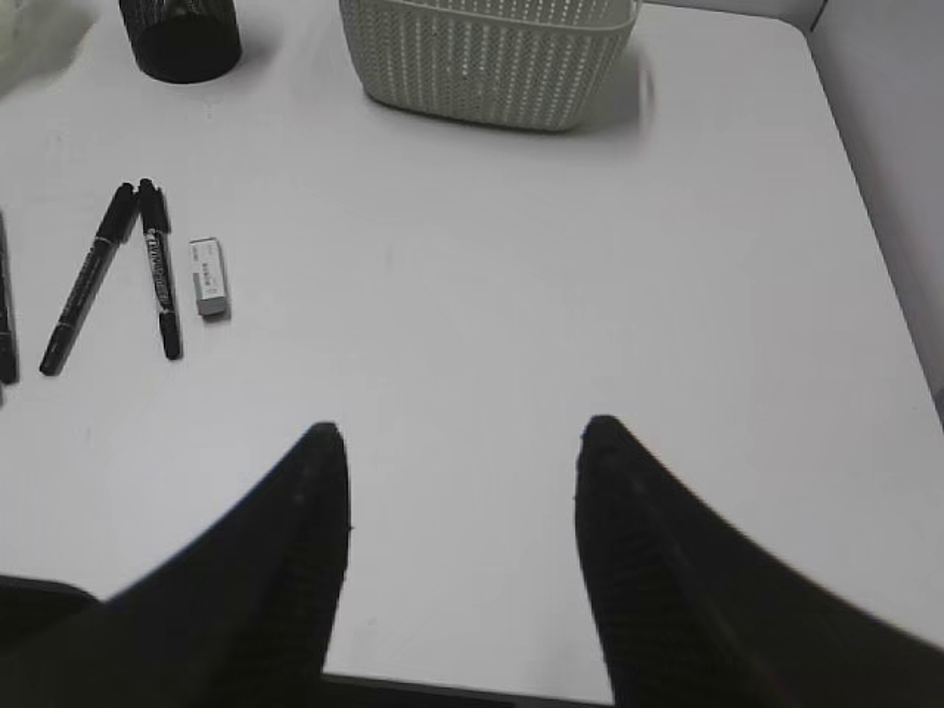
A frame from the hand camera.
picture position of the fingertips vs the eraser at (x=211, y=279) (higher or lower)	Lower.
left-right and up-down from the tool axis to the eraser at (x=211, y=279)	Left by 5.3 in / down by 2.6 in.
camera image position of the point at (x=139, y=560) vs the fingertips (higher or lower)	Lower.
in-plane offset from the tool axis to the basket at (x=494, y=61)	Right by 1.0 in / up by 1.4 in.
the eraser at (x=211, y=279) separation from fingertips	12.4 in.
